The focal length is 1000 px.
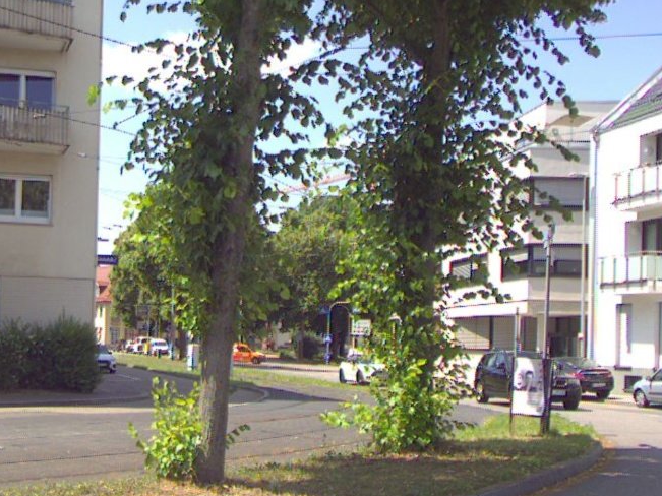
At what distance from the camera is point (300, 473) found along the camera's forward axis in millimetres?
9560

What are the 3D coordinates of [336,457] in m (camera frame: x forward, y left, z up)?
(11.32, -0.03, -2.25)

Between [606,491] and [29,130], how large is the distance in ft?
69.1

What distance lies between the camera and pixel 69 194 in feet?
96.2

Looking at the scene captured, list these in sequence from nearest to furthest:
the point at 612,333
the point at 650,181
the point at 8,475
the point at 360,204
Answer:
1. the point at 8,475
2. the point at 360,204
3. the point at 650,181
4. the point at 612,333

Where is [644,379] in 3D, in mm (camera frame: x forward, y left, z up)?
(34037, -9637, -4069)

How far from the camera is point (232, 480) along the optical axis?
8746mm

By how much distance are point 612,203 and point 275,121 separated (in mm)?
33389

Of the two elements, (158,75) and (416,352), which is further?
(416,352)

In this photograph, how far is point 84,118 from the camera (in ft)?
97.2

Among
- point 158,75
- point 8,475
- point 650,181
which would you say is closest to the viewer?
point 158,75

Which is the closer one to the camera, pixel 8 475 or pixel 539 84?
pixel 8 475

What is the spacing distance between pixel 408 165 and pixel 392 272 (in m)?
1.31

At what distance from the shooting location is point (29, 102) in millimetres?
27492

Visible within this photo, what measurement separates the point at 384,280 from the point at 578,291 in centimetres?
3197

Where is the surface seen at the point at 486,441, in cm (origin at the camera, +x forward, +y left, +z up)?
(1319, -191, -237)

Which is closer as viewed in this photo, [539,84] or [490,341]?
[539,84]

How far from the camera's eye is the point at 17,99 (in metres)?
29.0

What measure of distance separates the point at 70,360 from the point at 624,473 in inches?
763

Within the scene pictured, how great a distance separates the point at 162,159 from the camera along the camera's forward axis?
28.6ft

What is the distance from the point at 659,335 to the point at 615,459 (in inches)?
1083

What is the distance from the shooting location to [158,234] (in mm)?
9014

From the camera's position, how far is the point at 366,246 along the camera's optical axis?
503 inches
